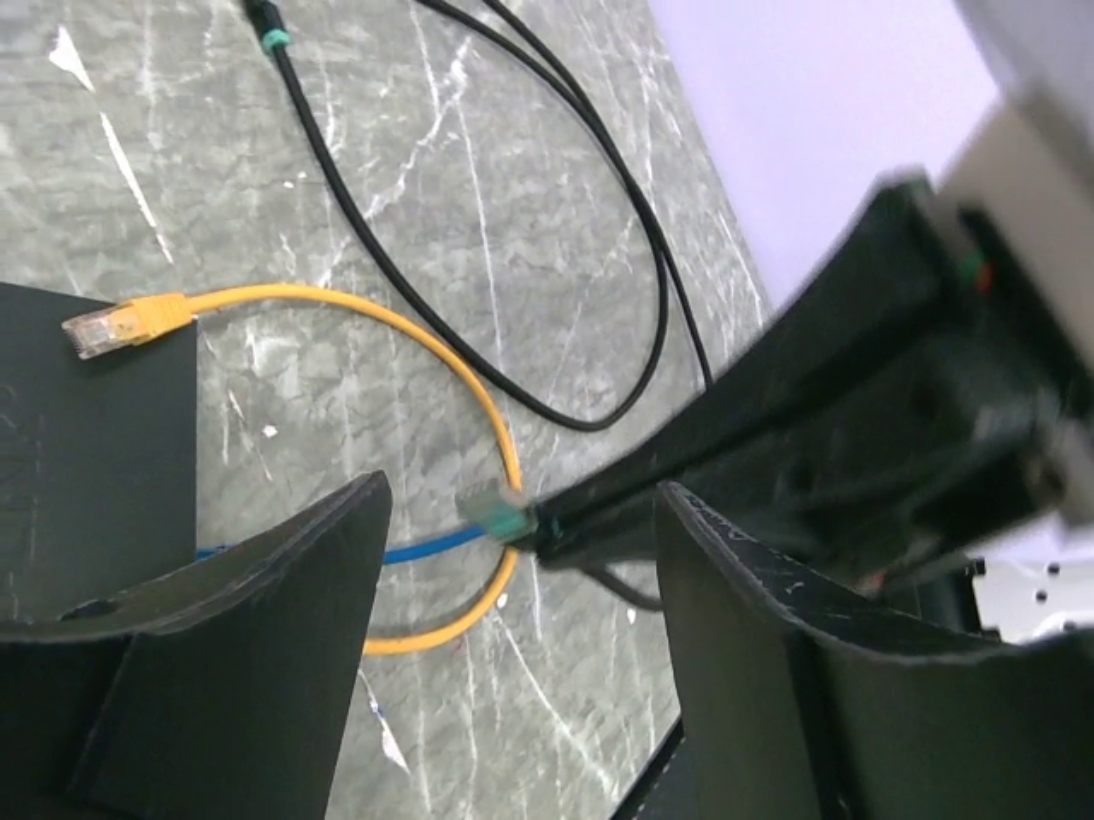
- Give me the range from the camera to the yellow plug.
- 8.2 inches
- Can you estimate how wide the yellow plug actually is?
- 0.5 inches
